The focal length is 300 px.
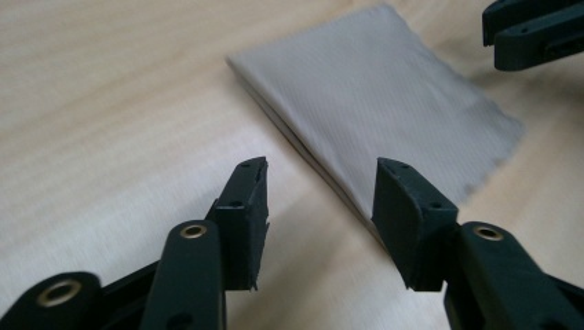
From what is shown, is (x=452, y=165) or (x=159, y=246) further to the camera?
(x=452, y=165)

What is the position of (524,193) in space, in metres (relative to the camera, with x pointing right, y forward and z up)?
(0.122, 0.155, -0.015)

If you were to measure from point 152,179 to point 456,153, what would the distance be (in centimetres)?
15.1

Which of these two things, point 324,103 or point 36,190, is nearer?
point 36,190

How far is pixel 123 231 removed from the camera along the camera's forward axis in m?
0.110

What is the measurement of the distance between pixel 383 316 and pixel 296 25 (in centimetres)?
16.7

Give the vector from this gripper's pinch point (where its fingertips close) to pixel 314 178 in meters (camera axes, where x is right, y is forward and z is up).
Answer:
(0.001, 0.023, 0.002)

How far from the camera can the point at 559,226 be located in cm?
14.9

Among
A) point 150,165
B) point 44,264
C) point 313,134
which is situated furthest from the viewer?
point 313,134

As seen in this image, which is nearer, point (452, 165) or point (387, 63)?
point (452, 165)

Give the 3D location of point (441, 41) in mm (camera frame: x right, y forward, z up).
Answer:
(105, 208, 87)

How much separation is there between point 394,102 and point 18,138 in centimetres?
17.8

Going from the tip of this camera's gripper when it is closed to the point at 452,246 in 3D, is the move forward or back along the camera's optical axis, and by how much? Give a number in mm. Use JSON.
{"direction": "back", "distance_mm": 43}

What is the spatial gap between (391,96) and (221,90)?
95mm

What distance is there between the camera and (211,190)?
0.125 meters

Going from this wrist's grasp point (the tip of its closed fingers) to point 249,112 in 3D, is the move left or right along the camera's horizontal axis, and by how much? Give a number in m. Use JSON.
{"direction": "left", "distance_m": 0.030}

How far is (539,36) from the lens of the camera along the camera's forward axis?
149mm

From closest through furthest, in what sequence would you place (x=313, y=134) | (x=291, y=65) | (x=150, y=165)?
(x=150, y=165), (x=313, y=134), (x=291, y=65)

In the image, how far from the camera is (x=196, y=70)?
6.08 inches

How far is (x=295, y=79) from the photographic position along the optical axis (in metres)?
0.164

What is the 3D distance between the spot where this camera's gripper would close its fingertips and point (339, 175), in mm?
28

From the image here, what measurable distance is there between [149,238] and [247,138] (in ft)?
0.194

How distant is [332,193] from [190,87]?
0.087m

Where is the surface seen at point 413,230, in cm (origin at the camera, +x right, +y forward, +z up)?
(3.0, 7.3, -1.6)

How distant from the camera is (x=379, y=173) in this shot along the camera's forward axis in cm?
9.3

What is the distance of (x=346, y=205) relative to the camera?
0.133 meters

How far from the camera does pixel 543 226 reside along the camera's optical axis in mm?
147
